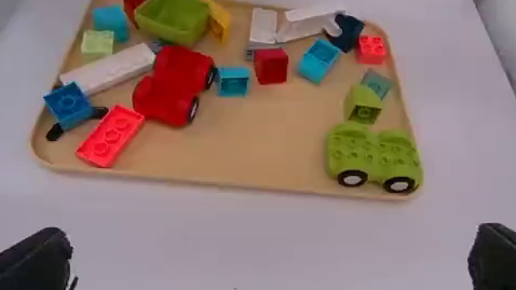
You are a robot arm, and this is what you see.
If a laser pointer's dot moved from the blue block near (68, 105) to the green toy car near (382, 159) on a screen displaying this picture, would it travel right or left? -> Right
Which border of the image, right or left, is nearer to the green toy car? -> Right
After a quarter turn to the left, which edge would the blue block near (68, 105) be closer to, the bottom or top? -> Bottom
If the screen darkens row by row starting at the bottom, which of the blue block near (68, 105) or the green toy car goes dark first? -> The green toy car
